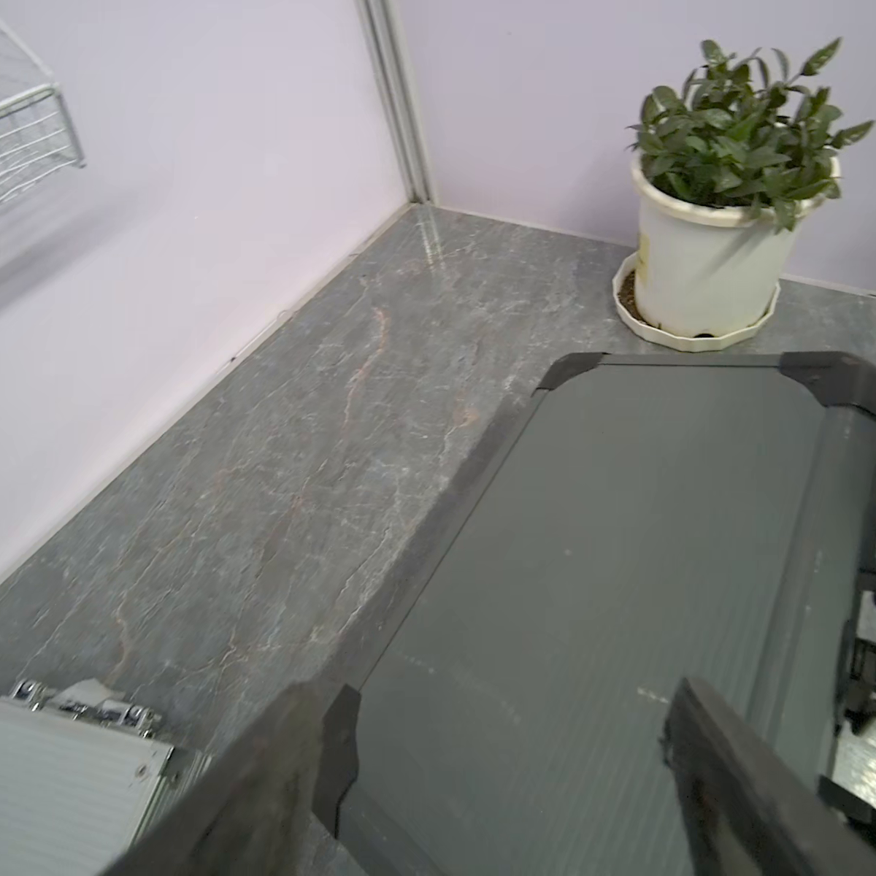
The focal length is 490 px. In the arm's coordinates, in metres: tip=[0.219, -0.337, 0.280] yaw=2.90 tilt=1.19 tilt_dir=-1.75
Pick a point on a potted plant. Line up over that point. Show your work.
Potted plant: at (735, 166)
Where the gripper would land: (534, 806)
Gap right in the image ≈ 0.180 m
Gap up in the image ≈ 0.354 m
Image right, in the arm's axes = (cos(yaw), sin(yaw)) = (cos(2.90), sin(2.90)) = (-0.971, 0.239)
Image up, in the arm's axes = (-sin(yaw), cos(yaw)) = (-0.239, -0.971)
Move = gap right * image right + gap up * image up = 0.180 * (-0.971, 0.239) + 0.354 * (-0.239, -0.971) = (-0.259, -0.301) m
Goal = tip + move = (0.219, -0.337) + (-0.259, -0.301) = (-0.040, -0.638) m
Distance to move = sqrt((-0.259)^2 + (-0.301)^2) = 0.397 m
Lined up before the move (within 0.02 m)? 0.397 >= 0.02, so no
